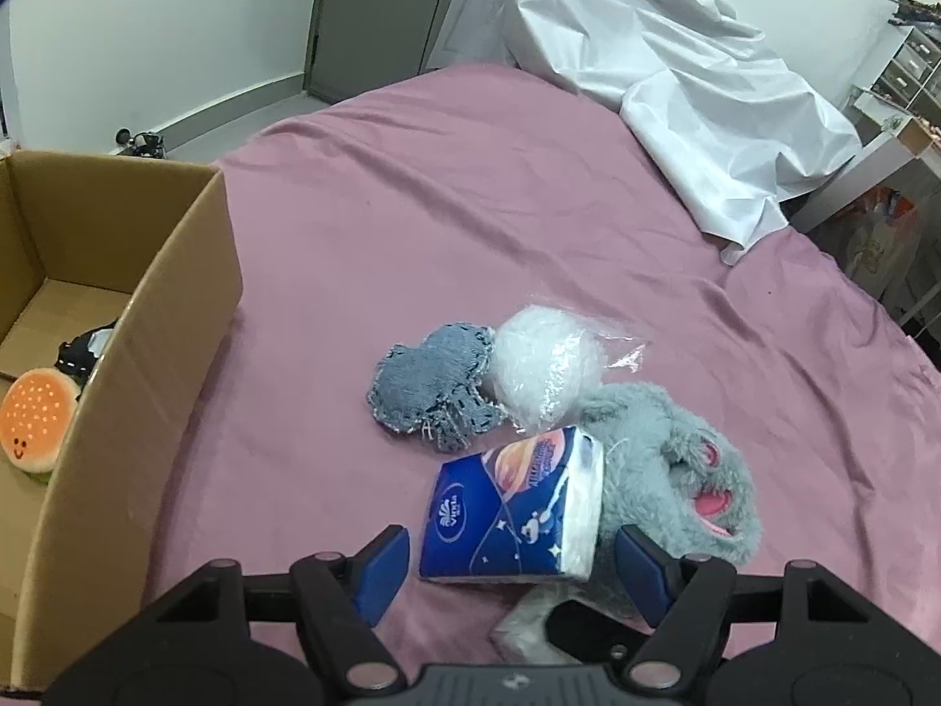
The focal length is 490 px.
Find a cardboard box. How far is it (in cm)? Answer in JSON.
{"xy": [160, 218], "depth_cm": 16.0}
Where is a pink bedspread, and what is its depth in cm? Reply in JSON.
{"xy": [398, 212], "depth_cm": 29.1}
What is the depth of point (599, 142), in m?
0.431
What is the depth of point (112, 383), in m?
0.107
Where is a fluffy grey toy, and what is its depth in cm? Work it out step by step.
Pixel: (423, 388)
Opposite edges: (425, 338), (441, 450)
Apparent span = sqrt((441 - 425)**2 + (450 - 338)**2) = 113 px
Physical span ~ 5.2 cm
Distance = focal length * physical span / apparent span = 490 * 5.2 / 113 = 22.5 cm
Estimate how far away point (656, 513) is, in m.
0.159
